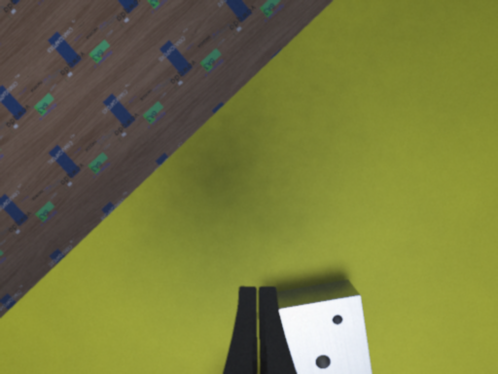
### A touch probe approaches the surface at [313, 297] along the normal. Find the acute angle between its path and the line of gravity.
89°.

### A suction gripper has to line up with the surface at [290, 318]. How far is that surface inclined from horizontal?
0°.

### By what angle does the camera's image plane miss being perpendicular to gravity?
7°.

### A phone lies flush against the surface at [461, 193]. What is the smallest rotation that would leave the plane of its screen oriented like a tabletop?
0°.

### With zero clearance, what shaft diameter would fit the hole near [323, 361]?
1 cm.

